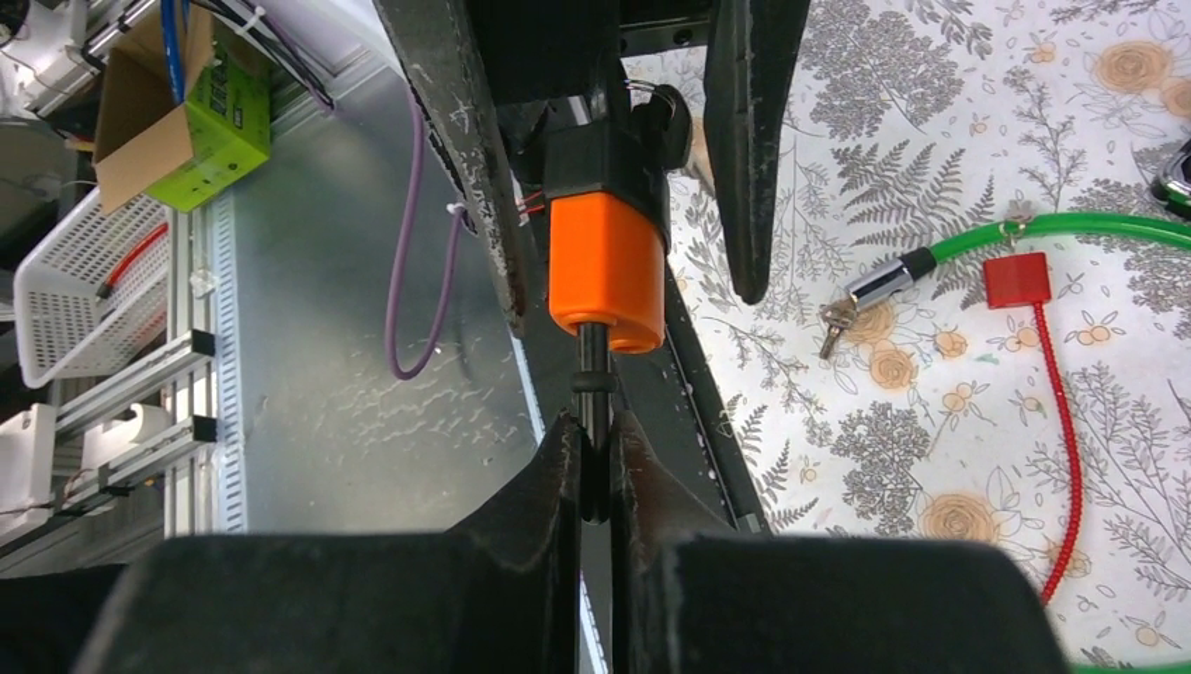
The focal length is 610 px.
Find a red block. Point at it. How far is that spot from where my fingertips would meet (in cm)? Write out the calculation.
Where the fingertips would meet: at (597, 418), depth: about 14.9 cm
Red block: at (1014, 274), depth: about 37.6 cm
Ahead = object depth - fingertip depth = 37.6 - 14.9 = 22.7 cm
Right of the fingertips: about 25.9 cm
Down from the fingertips: about -6.2 cm
Distance = sqrt(ahead^2 + right^2 + down^2) = sqrt(22.7^2 + 25.9^2 + (-6.2)^2) = 35.0 cm
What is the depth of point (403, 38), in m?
0.125
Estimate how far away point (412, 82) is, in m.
0.130
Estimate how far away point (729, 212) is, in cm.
14.9
